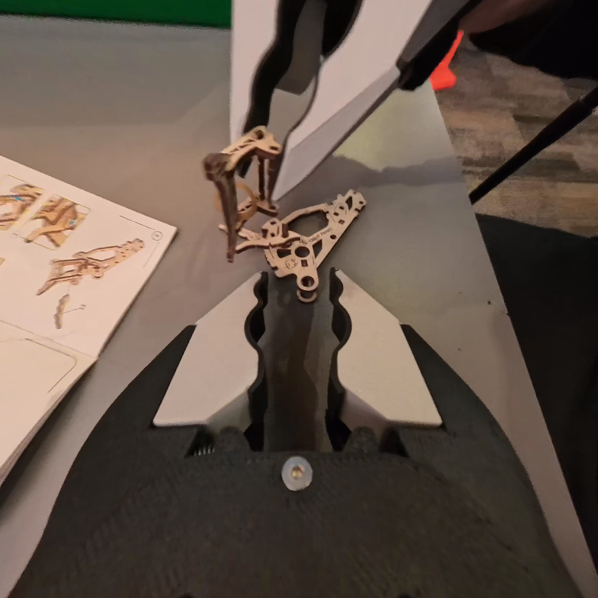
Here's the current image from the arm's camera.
Q: how far past the spot at pixel column 122, row 386 is the spot at pixel column 408, row 287, depth-wise
Answer in mm. Tell me briefly.
A: Just about 45 millimetres.
Q: how far past the spot at pixel column 409, row 386 is the spot at pixel column 287, row 168, depth-wise
Answer in mm. Tell me briefly.
A: Just about 35 millimetres.
Q: how far past the spot at pixel column 396, row 431 is the spot at pixel column 169, row 245, depth-wise
Answer in mm. Tell me briefly.
A: Just about 99 millimetres.
Q: What is the depth value of the spot at pixel column 491, row 170 in mm? Tell me briefly.
A: Approximately 1230 millimetres.
Q: Using depth, how far is the spot at pixel column 169, row 245 from the spot at pixel column 287, row 168 in mm? Tell me briefly.
A: roughly 97 millimetres
Q: What's the spatial distance between the spot at pixel column 409, row 386 and the spot at pixel column 396, row 431 in mm? Tell me briefly.
A: Around 15 millimetres, point to point.
Q: Straight-line distance, the spot at pixel column 408, row 287 to the spot at pixel column 491, row 170 in mm? Tell me briefly.
A: 1499 millimetres
